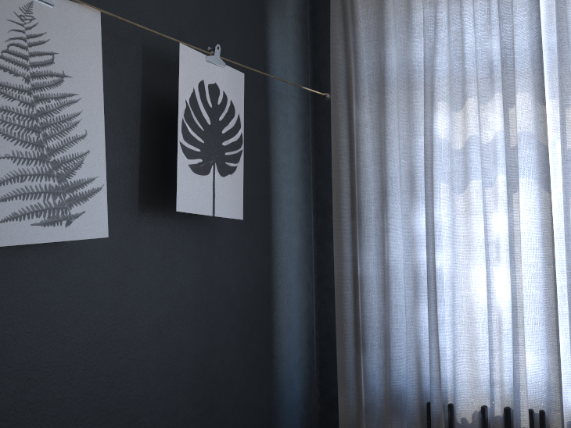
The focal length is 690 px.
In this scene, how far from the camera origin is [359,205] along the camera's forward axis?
312 centimetres

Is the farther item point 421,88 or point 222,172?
point 421,88

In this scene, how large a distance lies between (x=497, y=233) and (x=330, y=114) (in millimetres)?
1028

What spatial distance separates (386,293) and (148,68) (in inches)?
54.5

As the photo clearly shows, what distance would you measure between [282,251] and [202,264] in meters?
0.61

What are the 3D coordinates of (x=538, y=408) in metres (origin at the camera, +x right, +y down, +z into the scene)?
(1.00, 0.77, 2.70)

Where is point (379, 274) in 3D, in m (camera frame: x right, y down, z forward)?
(0.41, 0.26, 3.01)

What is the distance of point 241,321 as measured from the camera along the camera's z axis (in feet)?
9.15

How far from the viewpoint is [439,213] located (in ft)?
9.64

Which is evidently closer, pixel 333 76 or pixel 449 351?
pixel 449 351

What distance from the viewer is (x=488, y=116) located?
282 centimetres

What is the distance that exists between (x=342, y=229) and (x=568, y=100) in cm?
110

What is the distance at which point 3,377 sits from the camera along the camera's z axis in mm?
1812

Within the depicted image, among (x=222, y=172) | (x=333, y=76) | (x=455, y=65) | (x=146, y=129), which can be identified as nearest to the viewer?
(x=146, y=129)

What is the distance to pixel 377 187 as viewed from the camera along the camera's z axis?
303cm

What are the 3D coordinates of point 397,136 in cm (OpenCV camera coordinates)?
(49, -34, 303)

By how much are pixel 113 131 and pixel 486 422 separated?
1.85m

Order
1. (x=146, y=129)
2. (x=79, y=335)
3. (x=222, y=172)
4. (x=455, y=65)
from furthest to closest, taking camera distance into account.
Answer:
(x=455, y=65)
(x=222, y=172)
(x=146, y=129)
(x=79, y=335)

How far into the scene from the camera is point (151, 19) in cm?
239

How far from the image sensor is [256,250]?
2918 millimetres

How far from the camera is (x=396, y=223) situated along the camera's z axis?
3023 mm

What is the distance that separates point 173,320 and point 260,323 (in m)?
0.58

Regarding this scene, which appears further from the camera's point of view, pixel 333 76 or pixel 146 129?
pixel 333 76
